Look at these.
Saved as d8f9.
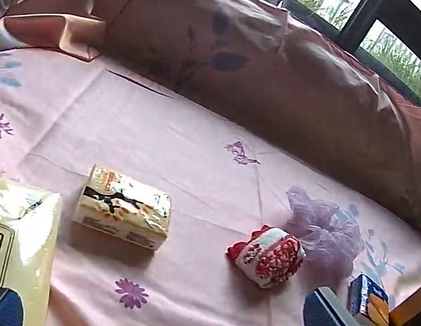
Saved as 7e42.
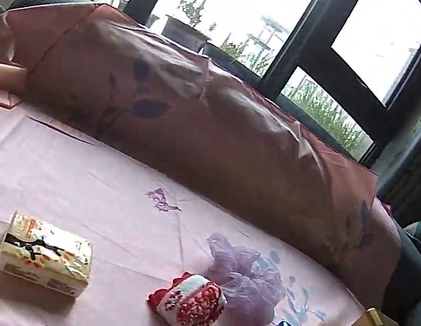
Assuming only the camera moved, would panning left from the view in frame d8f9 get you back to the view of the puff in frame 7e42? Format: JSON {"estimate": "no"}
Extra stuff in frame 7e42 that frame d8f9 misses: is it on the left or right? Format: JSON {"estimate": "right"}
